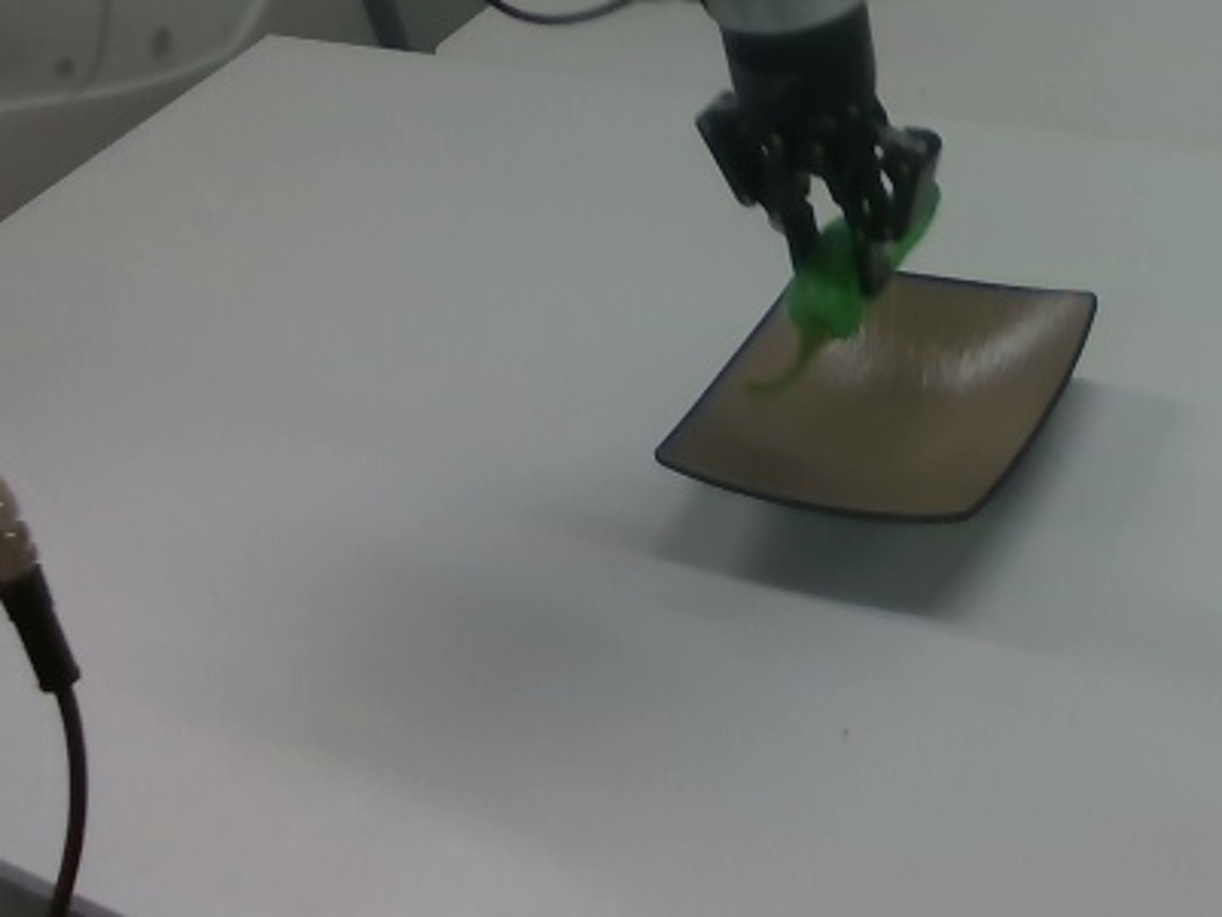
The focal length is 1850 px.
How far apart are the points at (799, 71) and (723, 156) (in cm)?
11.0
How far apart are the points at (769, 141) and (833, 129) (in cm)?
3.7
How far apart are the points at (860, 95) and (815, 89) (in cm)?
2.8
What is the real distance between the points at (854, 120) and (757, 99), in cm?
5.1
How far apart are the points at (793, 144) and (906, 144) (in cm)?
6.5
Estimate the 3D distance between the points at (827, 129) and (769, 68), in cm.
5.7
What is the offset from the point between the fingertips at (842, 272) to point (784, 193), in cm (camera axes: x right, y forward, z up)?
-3.0, -3.8, 4.3
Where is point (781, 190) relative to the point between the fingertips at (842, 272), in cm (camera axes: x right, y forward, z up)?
-3.1, -4.1, 4.5
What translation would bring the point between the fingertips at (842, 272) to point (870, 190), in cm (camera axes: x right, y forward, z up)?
1.5, -5.1, 4.5
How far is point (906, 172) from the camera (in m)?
0.925
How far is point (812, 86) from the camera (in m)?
0.900
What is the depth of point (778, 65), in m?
0.892
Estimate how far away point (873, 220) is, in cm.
96.5
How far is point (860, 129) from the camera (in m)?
0.926
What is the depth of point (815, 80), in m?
0.898
